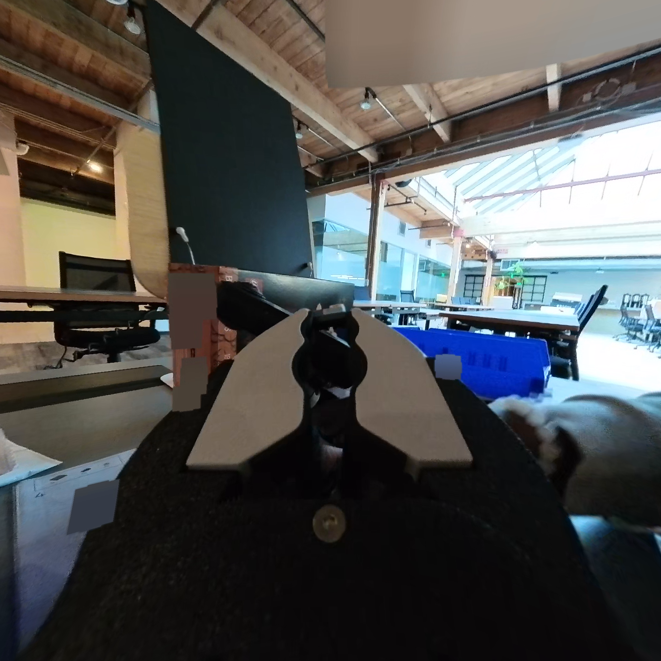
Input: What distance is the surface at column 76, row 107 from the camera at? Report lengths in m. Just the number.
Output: 4.021
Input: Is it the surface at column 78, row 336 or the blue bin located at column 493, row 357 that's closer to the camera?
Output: blue bin located at column 493, row 357
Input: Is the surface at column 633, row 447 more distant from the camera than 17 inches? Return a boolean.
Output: false
